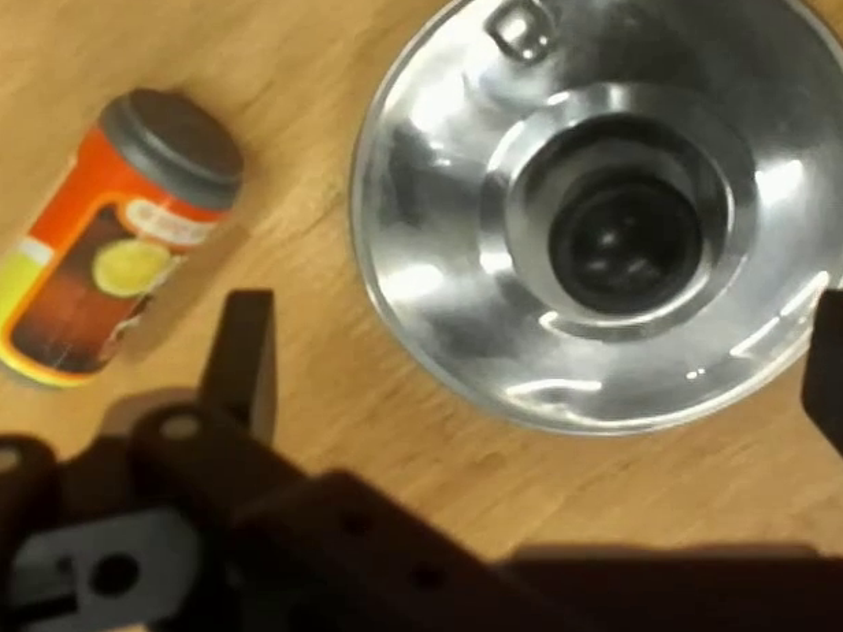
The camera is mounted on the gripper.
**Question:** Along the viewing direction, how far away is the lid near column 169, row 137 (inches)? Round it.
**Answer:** It's roughly 7 inches from the lens.

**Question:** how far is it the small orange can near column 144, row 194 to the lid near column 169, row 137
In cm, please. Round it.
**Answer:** They're about 1 centimeter apart.

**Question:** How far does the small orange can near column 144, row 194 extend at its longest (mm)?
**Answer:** Around 58 millimeters, longest side.

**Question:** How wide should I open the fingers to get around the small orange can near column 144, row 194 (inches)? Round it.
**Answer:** Around 1 inch, I'd say.

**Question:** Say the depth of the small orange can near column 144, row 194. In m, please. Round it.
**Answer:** Roughly 0.17 meters from the viewpoint.

